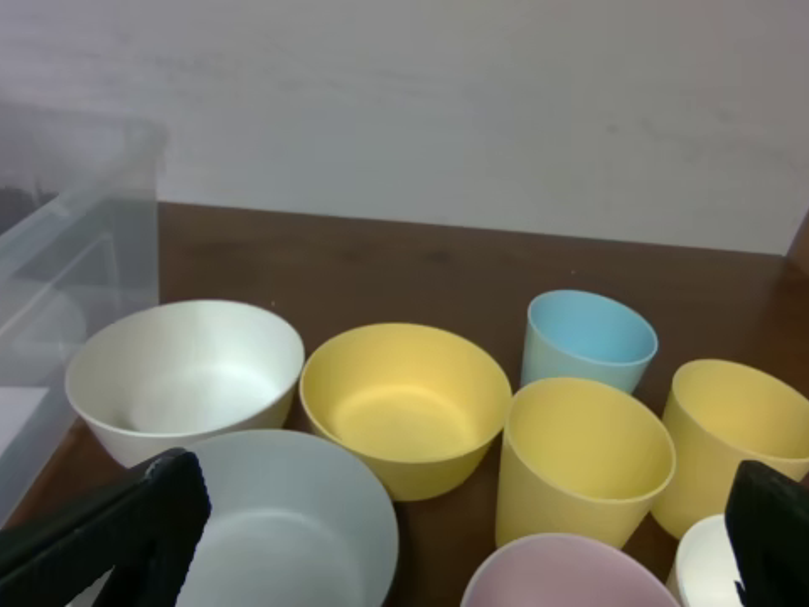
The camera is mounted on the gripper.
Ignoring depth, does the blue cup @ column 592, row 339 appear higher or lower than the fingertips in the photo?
The blue cup @ column 592, row 339 is higher in the photo.

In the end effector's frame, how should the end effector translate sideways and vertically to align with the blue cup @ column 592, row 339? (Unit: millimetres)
In gripper coordinates, pointing the fingers straight at the blue cup @ column 592, row 339 calls for a shift of 85 millimetres to the right and 98 millimetres down.

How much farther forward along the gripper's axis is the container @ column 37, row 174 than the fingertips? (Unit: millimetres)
283 millimetres ahead.

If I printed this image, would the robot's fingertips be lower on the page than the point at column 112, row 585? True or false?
False.

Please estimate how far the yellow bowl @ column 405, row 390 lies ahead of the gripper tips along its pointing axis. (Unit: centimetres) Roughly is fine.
About 24 centimetres, forward only.

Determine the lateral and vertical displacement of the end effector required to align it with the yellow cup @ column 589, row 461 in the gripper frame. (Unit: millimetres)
In the tool frame, pointing the fingers straight at the yellow cup @ column 589, row 461 calls for a shift of 67 millimetres to the right and 122 millimetres down.

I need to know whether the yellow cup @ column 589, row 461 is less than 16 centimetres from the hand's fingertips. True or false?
false

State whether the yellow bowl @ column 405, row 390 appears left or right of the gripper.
It's left for the yellow bowl @ column 405, row 390.

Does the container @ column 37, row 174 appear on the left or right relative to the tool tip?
The container @ column 37, row 174? left.

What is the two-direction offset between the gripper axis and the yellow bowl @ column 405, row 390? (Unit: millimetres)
Move the gripper 37 millimetres to the left and 135 millimetres down.

